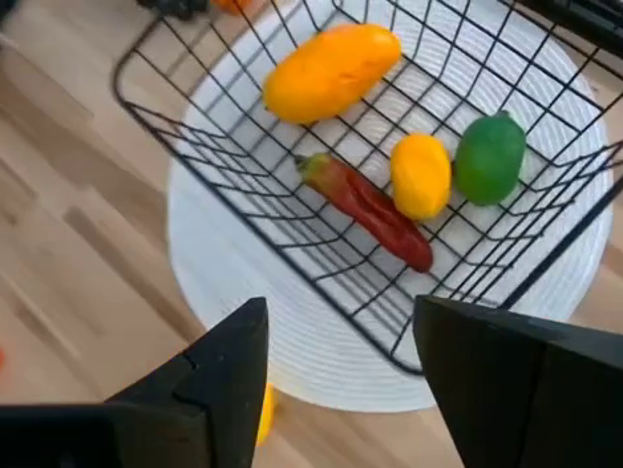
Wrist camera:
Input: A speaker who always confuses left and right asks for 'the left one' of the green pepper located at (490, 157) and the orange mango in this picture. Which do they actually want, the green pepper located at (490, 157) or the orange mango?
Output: the green pepper
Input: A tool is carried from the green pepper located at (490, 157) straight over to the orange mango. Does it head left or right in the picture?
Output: left
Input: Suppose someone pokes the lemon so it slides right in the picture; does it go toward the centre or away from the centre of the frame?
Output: away from the centre
